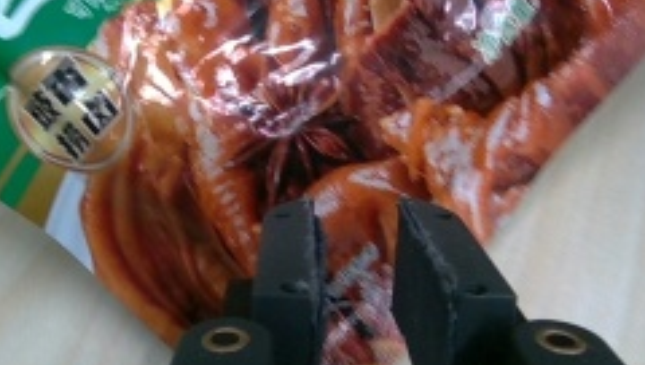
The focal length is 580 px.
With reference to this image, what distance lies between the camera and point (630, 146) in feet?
0.574

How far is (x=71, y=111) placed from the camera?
0.127 meters

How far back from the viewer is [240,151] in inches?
5.50

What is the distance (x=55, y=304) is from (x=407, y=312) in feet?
0.299

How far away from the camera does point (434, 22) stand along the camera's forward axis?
16.5 centimetres

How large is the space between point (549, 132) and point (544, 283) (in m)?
0.044

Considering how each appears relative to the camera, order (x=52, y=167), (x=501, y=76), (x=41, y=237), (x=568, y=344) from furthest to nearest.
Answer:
(x=501, y=76)
(x=41, y=237)
(x=52, y=167)
(x=568, y=344)

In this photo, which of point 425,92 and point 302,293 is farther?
point 425,92

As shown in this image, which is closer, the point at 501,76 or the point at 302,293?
the point at 302,293

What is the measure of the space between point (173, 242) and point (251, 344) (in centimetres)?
6.7

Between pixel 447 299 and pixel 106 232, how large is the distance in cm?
8.7

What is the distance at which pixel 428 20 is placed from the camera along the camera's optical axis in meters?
0.165

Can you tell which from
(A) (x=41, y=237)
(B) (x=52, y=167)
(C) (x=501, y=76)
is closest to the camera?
(B) (x=52, y=167)

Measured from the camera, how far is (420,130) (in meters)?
0.156

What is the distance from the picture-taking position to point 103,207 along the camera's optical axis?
0.131 m

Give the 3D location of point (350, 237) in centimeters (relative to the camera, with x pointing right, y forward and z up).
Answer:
(0.6, 12.9, -1.2)

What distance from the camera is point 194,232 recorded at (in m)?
0.130

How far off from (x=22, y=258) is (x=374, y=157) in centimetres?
9.3

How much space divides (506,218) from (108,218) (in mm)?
102

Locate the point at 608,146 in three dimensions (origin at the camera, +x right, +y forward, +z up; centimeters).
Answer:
(8.4, 17.4, 1.1)

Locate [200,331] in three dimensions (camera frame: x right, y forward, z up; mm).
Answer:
(-15, 71, -19)

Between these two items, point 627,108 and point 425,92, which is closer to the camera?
point 425,92

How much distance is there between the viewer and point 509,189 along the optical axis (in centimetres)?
15.9
